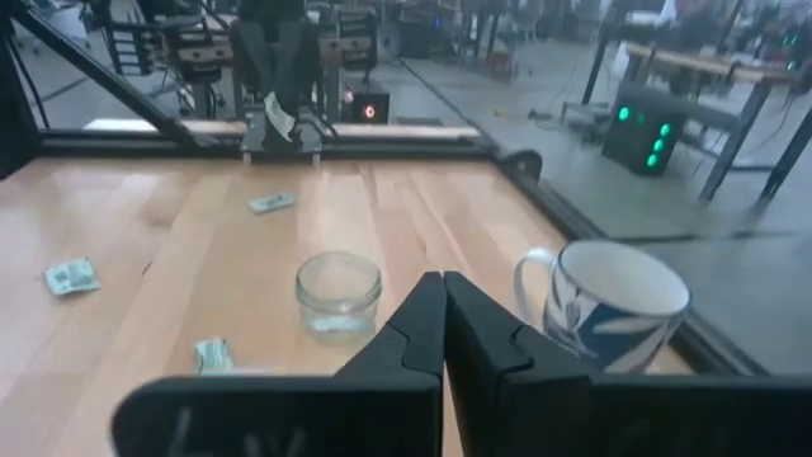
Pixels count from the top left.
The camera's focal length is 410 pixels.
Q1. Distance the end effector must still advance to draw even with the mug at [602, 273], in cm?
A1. 17.9 cm.

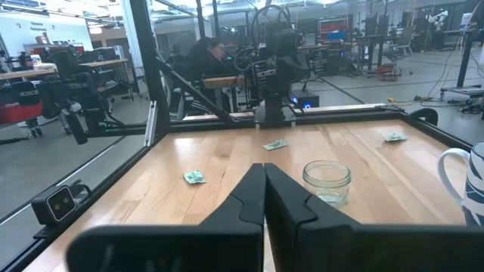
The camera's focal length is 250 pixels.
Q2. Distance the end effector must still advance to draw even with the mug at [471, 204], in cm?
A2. 14.8 cm.

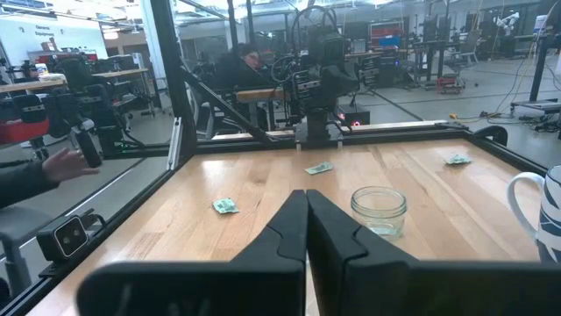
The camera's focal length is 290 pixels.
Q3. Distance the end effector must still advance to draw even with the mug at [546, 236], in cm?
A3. 14.8 cm.

